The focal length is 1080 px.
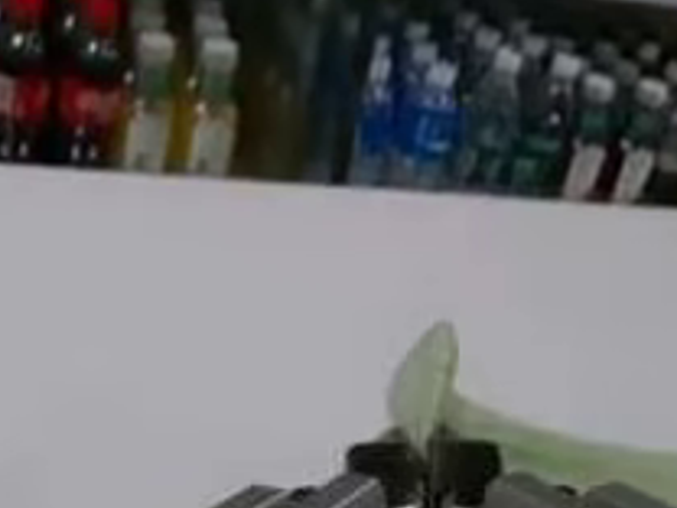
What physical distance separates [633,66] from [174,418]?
3.992ft

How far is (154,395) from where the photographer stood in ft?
1.029

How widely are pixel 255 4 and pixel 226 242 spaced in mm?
838

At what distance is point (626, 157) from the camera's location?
1.377m

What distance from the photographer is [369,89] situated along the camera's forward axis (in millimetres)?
1227

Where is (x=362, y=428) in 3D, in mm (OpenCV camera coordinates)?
(7, 51, 323)

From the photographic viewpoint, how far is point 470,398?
34.5 centimetres

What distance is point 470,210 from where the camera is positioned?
0.449 m

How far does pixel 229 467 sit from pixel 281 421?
2.7 centimetres

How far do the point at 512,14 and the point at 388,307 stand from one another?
3.674ft

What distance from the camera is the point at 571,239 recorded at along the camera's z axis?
448mm

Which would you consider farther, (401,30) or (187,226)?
(401,30)

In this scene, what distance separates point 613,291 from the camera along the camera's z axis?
0.421m

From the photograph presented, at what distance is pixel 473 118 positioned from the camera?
4.255 feet

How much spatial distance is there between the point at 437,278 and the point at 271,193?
0.244ft

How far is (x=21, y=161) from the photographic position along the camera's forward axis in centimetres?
116.1

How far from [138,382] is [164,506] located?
4.8 centimetres

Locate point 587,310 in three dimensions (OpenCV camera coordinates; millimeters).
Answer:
(94, 21, 405)

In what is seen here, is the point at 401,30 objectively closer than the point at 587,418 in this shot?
No

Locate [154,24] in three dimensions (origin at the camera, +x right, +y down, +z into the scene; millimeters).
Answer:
(-203, -255, 1182)
